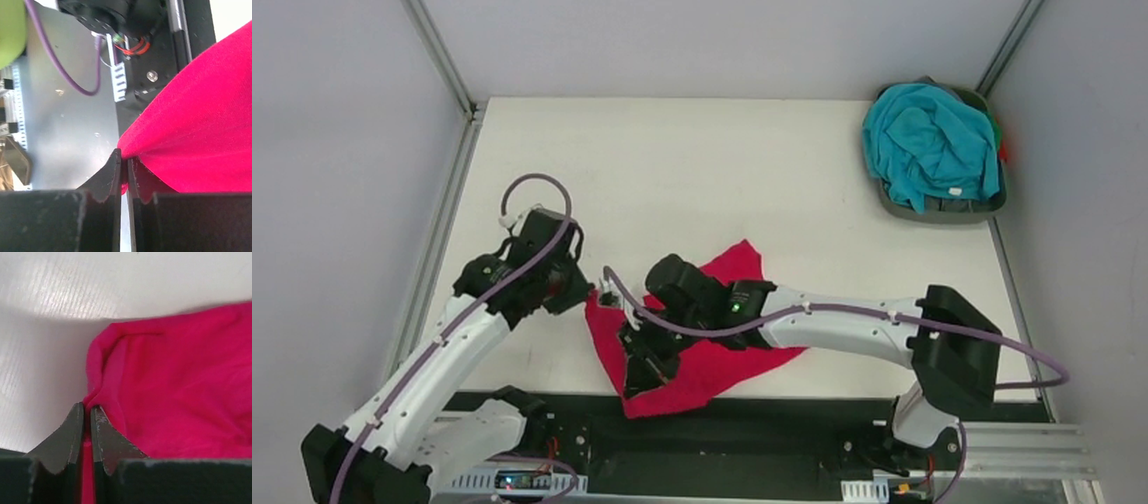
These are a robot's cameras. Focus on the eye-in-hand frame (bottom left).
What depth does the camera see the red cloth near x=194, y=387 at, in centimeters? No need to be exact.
33 centimeters

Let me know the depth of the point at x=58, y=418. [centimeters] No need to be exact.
29 centimeters

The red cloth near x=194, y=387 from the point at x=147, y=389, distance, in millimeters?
59 millimeters

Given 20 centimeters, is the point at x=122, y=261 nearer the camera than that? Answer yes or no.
no

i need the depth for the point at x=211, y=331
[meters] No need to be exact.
0.31 meters

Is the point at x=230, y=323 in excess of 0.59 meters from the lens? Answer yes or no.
no

